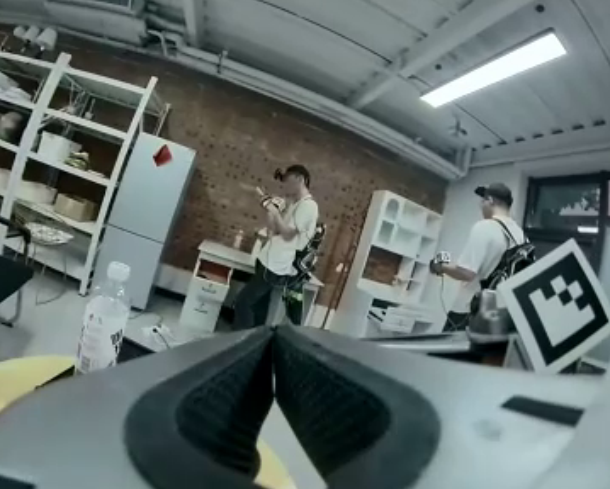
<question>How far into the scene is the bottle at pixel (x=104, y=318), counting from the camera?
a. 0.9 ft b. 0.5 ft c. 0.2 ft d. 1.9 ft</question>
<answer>a</answer>
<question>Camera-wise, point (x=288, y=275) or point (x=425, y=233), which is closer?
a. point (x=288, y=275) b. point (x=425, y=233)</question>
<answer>a</answer>
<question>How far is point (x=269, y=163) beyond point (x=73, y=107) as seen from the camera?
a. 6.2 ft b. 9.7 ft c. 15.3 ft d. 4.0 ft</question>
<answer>d</answer>
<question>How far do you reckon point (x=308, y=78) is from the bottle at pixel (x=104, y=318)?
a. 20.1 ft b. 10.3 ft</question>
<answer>b</answer>
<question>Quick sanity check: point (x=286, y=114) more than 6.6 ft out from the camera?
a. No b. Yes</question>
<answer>b</answer>
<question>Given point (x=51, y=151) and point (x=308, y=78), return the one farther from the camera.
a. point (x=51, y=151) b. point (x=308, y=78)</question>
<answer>b</answer>
